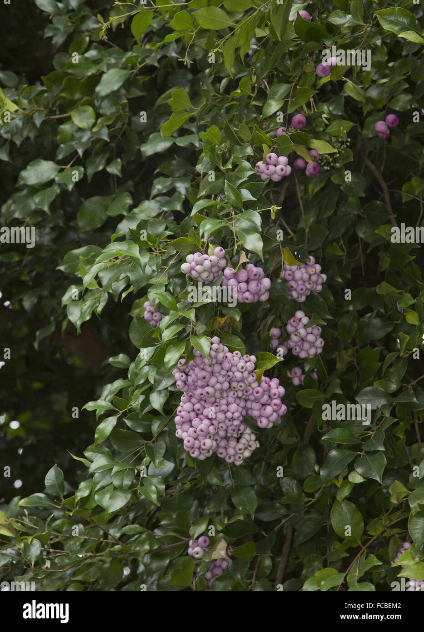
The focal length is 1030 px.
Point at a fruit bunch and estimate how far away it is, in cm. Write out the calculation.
Pixel: (223, 403)
Endpoints: (219, 338), (226, 460)
Apparent size = sqrt((226 - 219)^2 + (460 - 338)^2) = 122 px
Physical size: about 15.1 cm
Distance from the camera = focal length * physical size / apparent size = 1030 * 15.1 / 122 = 127.5 cm
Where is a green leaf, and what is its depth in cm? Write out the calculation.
Pixel: (38, 173)
Endpoints: (18, 180), (58, 165)
Apparent size = sqrt((58 - 18)^2 + (180 - 165)^2) = 43 px
Physical size: about 7.0 cm
Distance from the camera = focal length * physical size / apparent size = 1030 * 7.0 / 43 = 167.7 cm
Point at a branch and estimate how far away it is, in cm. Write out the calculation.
Pixel: (382, 186)
Endpoints: (362, 152), (396, 225)
Apparent size = sqrt((396 - 362)^2 + (225 - 152)^2) = 81 px
Physical size: about 12.3 cm
Distance from the camera = focal length * physical size / apparent size = 1030 * 12.3 / 81 = 156.4 cm
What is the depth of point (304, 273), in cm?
140.2
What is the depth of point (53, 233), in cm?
184.2
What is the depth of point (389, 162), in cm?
166.5
